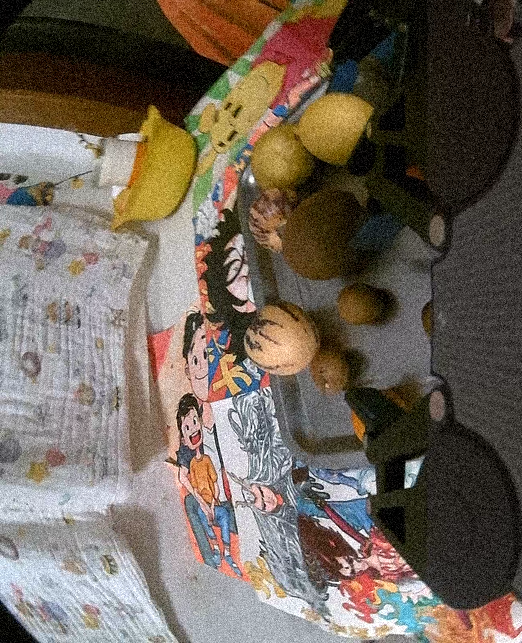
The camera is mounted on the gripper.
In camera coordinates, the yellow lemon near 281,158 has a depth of 20.3 cm.
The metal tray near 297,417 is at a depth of 22.7 cm.
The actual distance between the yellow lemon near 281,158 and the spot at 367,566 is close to 31.4 cm.
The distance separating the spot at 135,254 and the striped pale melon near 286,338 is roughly 38.1 cm.
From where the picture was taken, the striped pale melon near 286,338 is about 19.7 cm away.
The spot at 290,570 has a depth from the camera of 20.5 cm.
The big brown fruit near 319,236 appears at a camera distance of 17.4 cm.
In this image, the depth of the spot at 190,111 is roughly 51.0 cm.
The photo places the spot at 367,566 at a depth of 15.5 cm.
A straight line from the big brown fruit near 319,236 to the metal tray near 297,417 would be 13.9 cm long.
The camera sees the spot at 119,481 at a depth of 28.1 cm.
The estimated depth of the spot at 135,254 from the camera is 45.8 cm.
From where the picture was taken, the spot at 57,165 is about 41.6 cm away.
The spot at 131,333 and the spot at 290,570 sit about 39.0 cm from each other.
